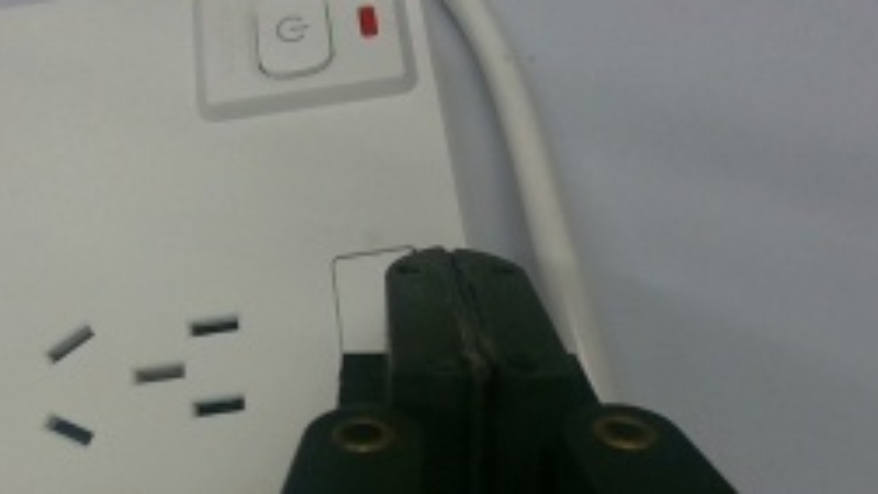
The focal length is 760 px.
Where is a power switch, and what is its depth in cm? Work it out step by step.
Position in the image: (295, 40)
Endpoints: (256, 37), (325, 29)
Apparent size = √((325 − 256)² + (37 − 29)²) = 69 px
Real size ≈ 1.3 cm
Distance = focal length × real size / apparent size = 760 × 1.3 / 69 = 14.3 cm
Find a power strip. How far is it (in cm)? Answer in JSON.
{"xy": [211, 155], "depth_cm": 13.1}
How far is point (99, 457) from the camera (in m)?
0.114
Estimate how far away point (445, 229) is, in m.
0.124
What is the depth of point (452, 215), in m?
0.125
